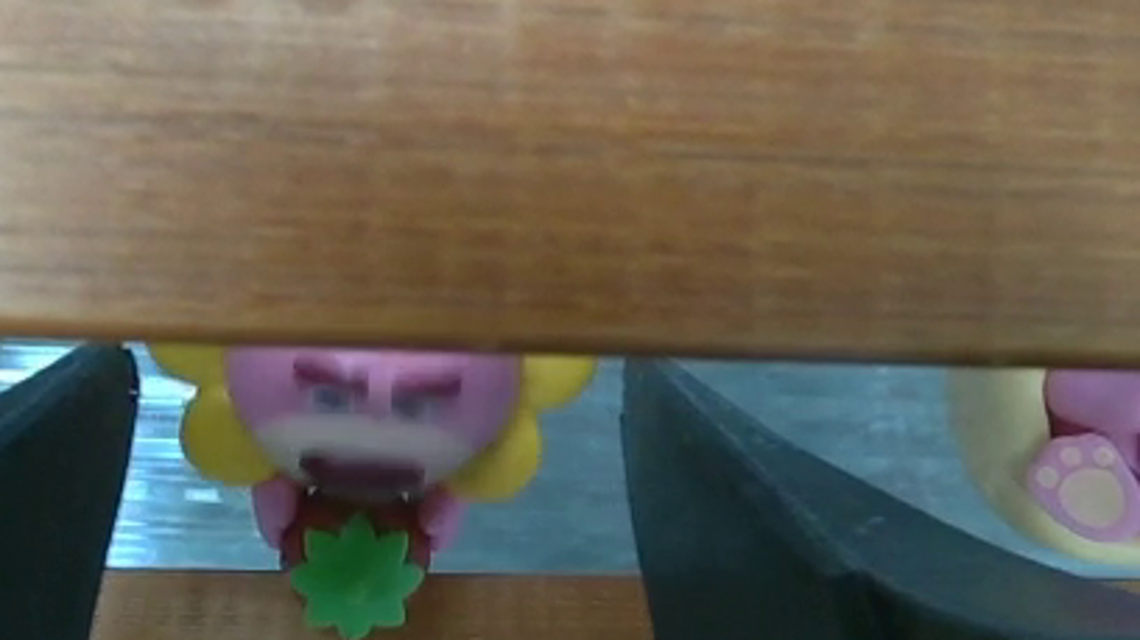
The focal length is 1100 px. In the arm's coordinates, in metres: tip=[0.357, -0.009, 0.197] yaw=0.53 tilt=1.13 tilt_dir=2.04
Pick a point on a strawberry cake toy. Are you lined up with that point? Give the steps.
Strawberry cake toy: pixel (359, 451)
Where the gripper would land if lowered straight down: (377, 371)
Offset right in the image ≈ -0.003 m
Offset up in the image ≈ -0.011 m
Image right, in the arm's axes = (cos(yaw), sin(yaw)) = (cos(0.53), sin(0.53)) = (0.863, 0.506)
Image up, in the arm's axes = (-sin(yaw), cos(yaw)) = (-0.506, 0.863)
Move = offset right * image right + offset up * image up = -0.003 * (0.863, 0.506) + (-0.011) * (-0.506, 0.863) = (0.003, -0.011) m
New position = tip + move = (0.357, -0.009) + (0.003, -0.011) = (0.360, -0.020) m
Distance to move = sqrt(0.003^2 + (-0.011)^2) = 0.011 m
Lined up (within 0.02 m)? 0.011 < 0.02, so yes
